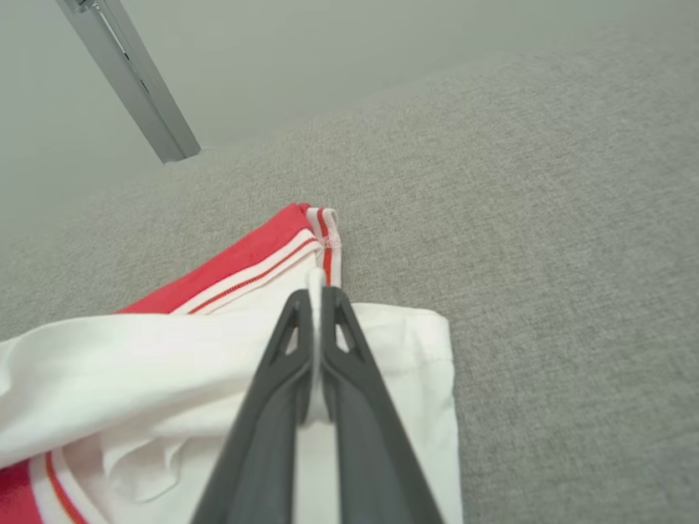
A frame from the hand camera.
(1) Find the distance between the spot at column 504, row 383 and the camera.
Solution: about 13.8 centimetres
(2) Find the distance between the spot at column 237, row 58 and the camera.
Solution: about 55.8 centimetres
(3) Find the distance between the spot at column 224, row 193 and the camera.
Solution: about 26.5 centimetres
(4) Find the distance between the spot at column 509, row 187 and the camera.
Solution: about 20.0 centimetres
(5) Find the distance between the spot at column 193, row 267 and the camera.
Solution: about 21.3 centimetres
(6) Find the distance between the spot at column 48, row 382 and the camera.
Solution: about 12.4 centimetres
